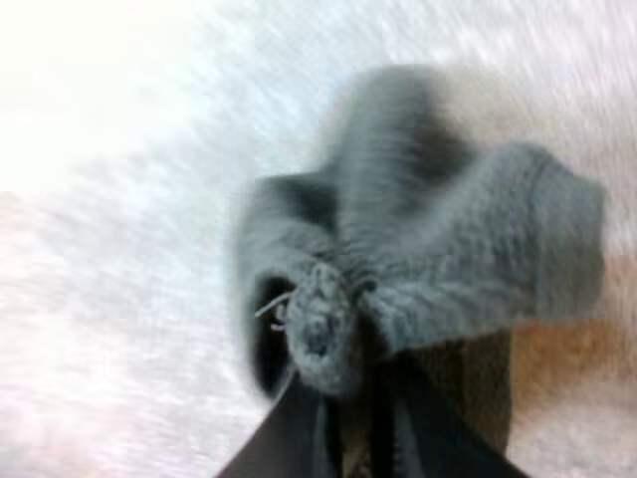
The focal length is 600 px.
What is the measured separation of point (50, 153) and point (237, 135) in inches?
6.14

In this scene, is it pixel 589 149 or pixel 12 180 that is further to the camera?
pixel 12 180

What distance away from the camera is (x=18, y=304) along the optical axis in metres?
0.41

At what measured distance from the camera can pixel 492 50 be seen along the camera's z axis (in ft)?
0.89

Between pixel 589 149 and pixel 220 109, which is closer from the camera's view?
pixel 589 149

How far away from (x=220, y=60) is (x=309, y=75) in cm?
6.3

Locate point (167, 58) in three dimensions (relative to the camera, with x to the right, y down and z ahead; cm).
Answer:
(-9.6, -11.6, 37.2)

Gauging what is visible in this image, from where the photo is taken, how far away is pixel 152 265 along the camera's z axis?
1.191 feet

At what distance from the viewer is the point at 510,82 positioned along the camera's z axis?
0.27 meters

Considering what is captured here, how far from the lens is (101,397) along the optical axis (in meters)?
0.37

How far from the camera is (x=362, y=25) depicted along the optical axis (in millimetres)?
308

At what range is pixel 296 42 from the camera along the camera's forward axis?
329 millimetres

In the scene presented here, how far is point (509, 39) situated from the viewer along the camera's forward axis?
26.7 cm

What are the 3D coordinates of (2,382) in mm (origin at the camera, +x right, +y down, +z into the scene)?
(-217, 91, 411)

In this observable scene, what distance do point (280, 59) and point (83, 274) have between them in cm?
18.5

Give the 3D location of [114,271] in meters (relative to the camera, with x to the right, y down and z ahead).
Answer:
(-0.130, 0.014, 0.375)

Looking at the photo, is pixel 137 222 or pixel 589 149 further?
pixel 137 222

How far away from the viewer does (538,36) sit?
10.25 inches

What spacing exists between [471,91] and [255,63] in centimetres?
12.9

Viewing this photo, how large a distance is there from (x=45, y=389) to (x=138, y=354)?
82mm

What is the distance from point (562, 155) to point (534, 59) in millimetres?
44
